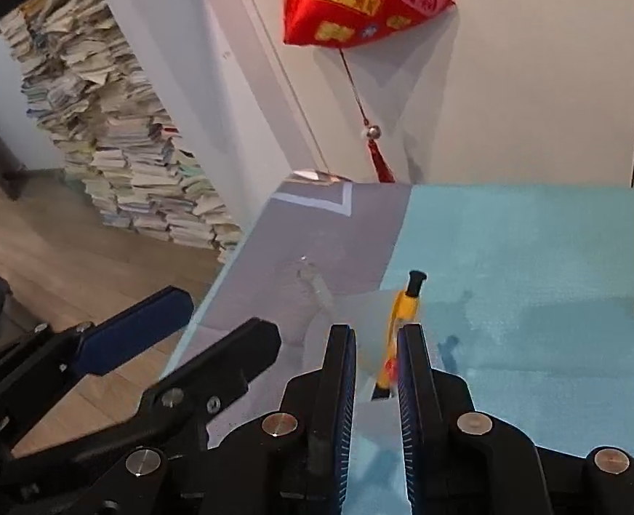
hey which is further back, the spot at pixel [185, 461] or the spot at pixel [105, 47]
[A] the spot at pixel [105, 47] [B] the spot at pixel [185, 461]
A

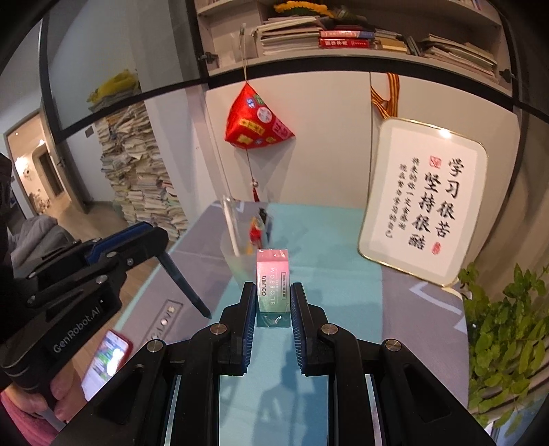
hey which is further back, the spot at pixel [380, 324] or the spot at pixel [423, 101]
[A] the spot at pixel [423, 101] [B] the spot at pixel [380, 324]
A

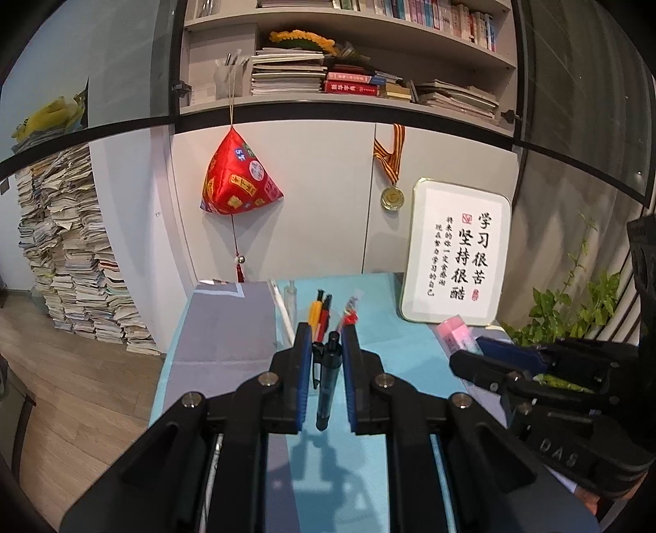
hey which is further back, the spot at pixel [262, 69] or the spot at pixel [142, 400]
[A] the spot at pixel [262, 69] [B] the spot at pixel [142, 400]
B

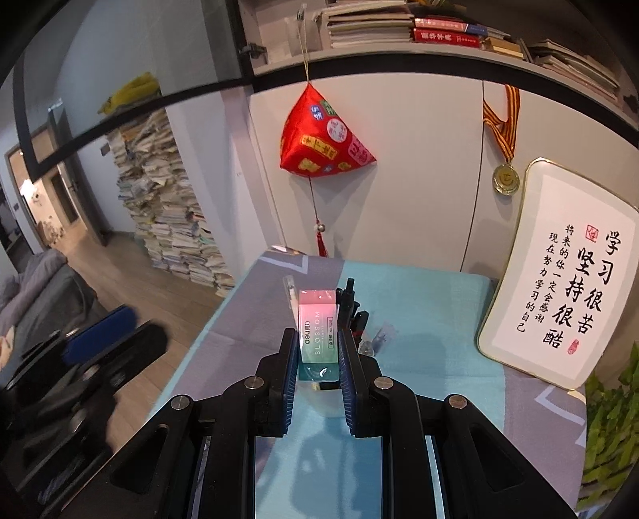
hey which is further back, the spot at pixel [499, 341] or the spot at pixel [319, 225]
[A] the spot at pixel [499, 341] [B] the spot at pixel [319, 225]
B

